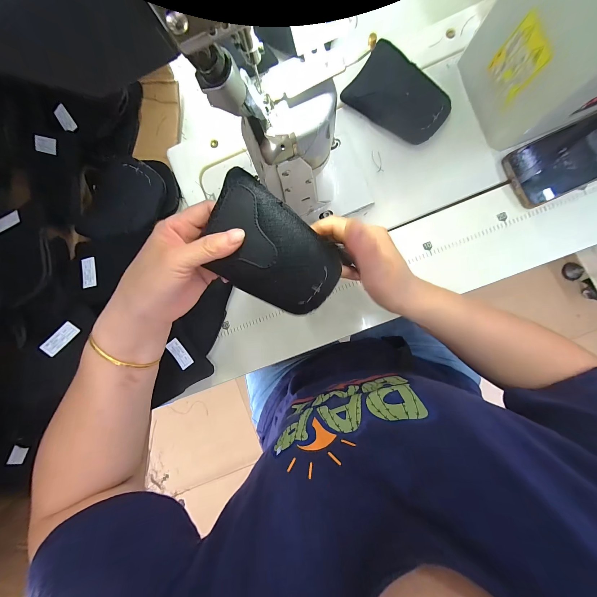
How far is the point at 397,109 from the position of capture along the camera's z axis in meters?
0.32

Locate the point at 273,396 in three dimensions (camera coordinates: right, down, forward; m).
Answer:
(-0.046, 0.179, 0.461)

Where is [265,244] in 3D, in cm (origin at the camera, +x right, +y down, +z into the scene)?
(-2.8, -4.6, 21.6)

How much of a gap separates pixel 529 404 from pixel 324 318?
22.5 cm

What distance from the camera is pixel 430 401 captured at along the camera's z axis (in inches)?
8.16

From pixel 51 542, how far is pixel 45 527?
0.03 metres

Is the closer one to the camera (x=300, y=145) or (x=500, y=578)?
(x=500, y=578)

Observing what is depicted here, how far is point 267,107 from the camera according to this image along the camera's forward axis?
6.89 inches

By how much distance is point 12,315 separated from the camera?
319 millimetres

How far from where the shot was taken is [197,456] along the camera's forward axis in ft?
3.64

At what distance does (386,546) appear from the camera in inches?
5.80

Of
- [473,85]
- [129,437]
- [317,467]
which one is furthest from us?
[473,85]

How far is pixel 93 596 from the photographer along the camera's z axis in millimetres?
169

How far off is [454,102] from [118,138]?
463 millimetres

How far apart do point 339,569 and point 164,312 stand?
21.3 centimetres

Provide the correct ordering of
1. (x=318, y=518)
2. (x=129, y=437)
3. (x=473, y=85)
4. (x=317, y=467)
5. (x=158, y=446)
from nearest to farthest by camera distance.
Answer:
1. (x=318, y=518)
2. (x=317, y=467)
3. (x=129, y=437)
4. (x=473, y=85)
5. (x=158, y=446)

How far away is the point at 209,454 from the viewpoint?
1108mm

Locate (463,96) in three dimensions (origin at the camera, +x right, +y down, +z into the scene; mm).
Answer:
(210, -257, 322)

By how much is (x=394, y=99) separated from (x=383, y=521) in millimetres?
427

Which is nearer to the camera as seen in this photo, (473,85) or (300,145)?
(300,145)

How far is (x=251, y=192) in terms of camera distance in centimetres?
20.8

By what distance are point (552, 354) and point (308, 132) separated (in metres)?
0.31

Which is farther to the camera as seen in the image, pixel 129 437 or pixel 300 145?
pixel 129 437
